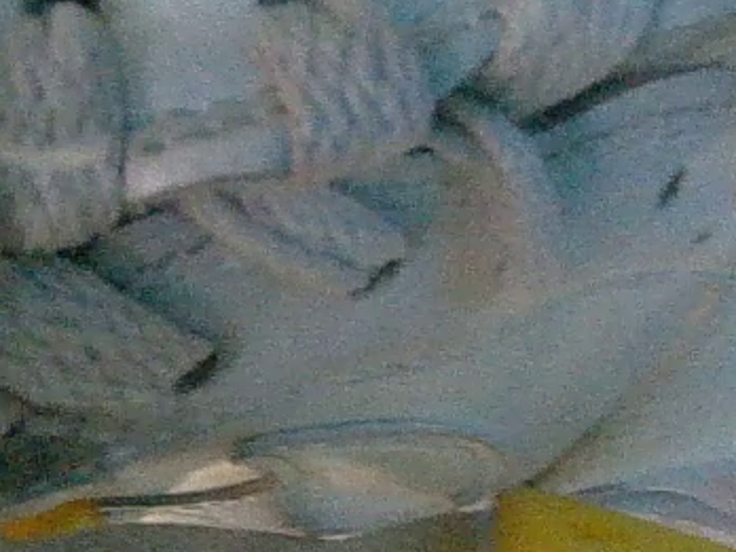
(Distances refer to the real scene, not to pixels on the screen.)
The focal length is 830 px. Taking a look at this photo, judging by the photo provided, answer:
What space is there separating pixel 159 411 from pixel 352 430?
0.063 ft

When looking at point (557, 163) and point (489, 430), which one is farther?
point (489, 430)

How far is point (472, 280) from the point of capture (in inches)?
2.49

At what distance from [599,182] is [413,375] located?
22mm

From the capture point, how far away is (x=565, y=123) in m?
0.059

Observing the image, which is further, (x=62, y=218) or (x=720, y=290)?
(x=720, y=290)

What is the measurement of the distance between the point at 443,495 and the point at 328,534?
0.51 inches

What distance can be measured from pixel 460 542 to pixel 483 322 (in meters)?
0.038

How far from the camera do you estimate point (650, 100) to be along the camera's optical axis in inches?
2.40

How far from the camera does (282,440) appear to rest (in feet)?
0.237

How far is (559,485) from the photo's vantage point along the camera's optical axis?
0.327ft

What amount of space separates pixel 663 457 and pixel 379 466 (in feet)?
0.120

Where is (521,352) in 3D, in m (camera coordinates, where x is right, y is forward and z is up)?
(0.013, 0.073, -0.006)

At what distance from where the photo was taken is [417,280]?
0.061 meters

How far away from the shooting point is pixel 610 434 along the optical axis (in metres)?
0.093

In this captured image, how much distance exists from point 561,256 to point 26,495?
45 mm

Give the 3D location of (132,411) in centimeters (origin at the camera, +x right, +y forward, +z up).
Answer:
(-1.7, 6.0, -1.0)

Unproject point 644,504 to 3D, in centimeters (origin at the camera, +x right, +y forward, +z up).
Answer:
(4.2, 13.4, -3.5)

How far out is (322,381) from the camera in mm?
67

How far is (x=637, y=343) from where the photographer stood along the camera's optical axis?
78 mm

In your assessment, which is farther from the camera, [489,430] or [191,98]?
[489,430]
